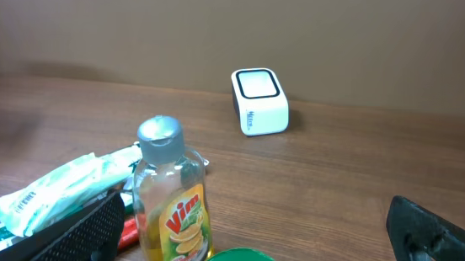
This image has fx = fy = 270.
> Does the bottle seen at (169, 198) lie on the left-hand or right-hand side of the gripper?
Left.
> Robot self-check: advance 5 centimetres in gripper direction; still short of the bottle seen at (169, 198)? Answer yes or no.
Yes.
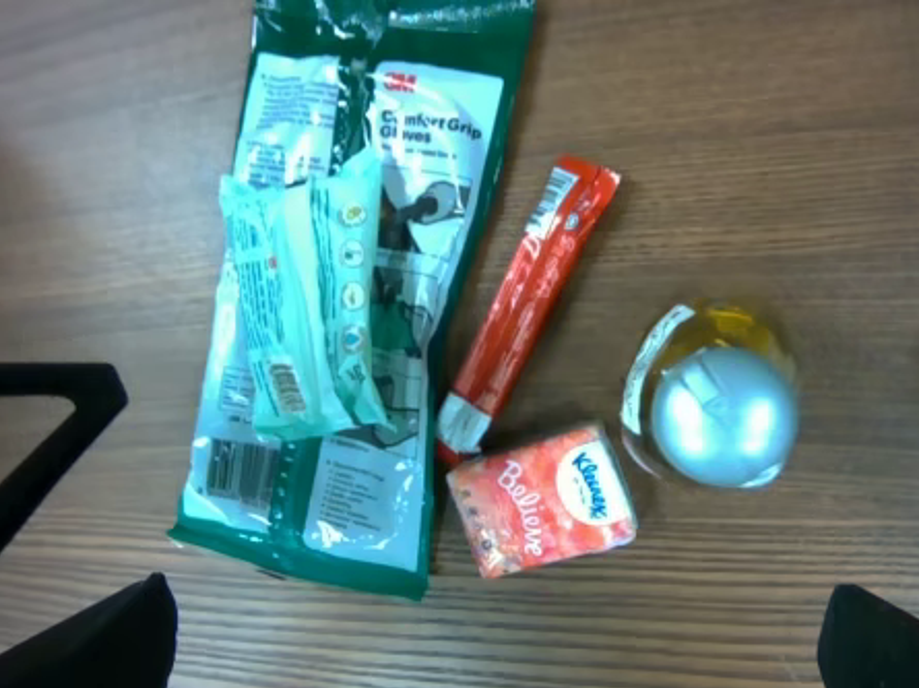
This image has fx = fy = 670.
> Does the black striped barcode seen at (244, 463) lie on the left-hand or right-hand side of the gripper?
Left.
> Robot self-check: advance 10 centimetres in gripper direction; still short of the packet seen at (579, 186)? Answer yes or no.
Yes.
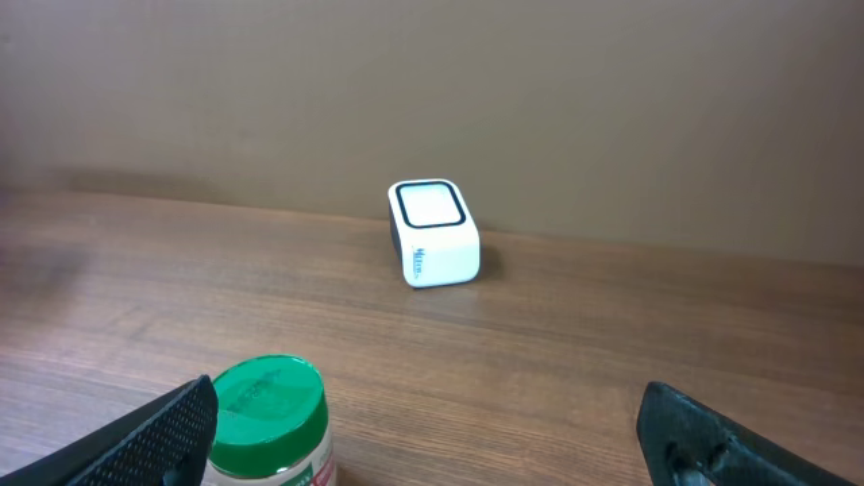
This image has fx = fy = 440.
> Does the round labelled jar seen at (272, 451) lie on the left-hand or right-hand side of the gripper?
Left.
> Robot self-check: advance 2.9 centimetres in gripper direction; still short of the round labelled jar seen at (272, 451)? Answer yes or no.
Yes.
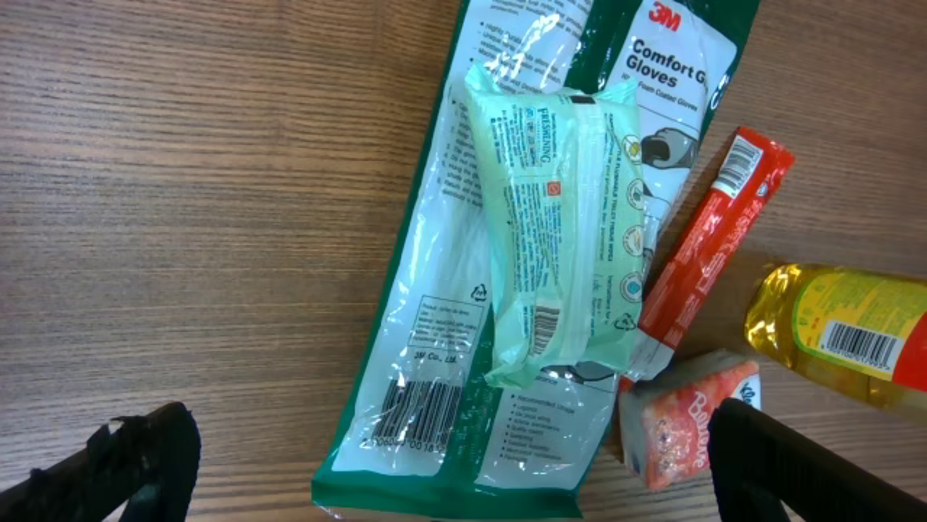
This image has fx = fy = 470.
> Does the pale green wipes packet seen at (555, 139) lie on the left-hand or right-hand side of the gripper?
Right.
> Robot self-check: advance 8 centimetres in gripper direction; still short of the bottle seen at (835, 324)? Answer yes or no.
Yes.
